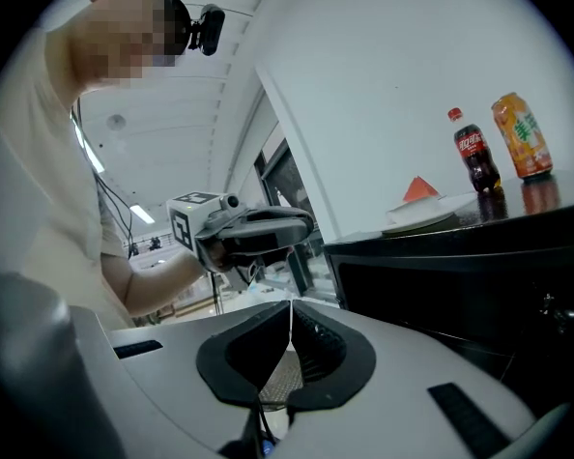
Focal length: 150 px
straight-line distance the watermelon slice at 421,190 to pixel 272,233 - 13.1 inches
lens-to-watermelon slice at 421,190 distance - 9.5 inches
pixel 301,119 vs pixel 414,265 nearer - pixel 414,265
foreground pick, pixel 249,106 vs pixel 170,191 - pixel 249,106
